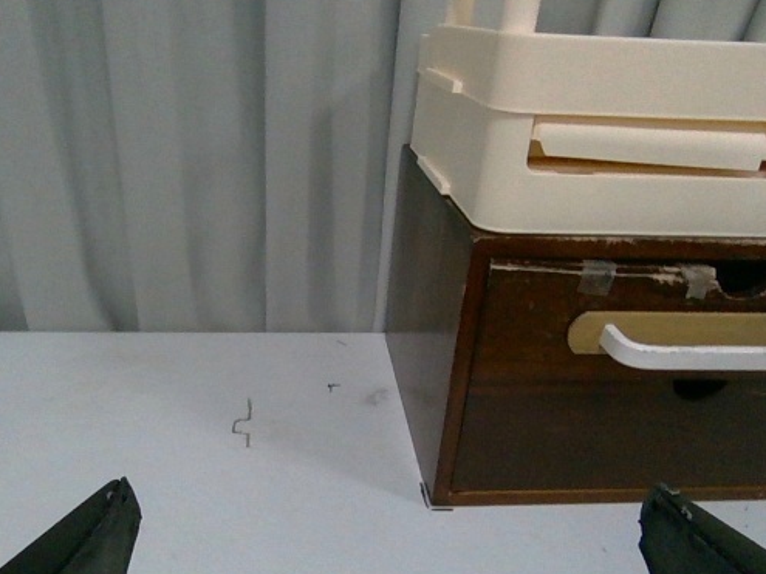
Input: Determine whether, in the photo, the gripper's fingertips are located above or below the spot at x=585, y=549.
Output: above
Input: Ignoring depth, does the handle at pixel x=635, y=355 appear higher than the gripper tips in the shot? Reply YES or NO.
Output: YES
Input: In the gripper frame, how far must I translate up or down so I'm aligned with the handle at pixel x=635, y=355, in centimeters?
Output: 11.1 cm down
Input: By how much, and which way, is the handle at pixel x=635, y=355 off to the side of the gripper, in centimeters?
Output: 17.8 cm right
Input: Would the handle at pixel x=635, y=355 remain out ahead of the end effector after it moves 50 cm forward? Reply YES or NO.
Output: NO
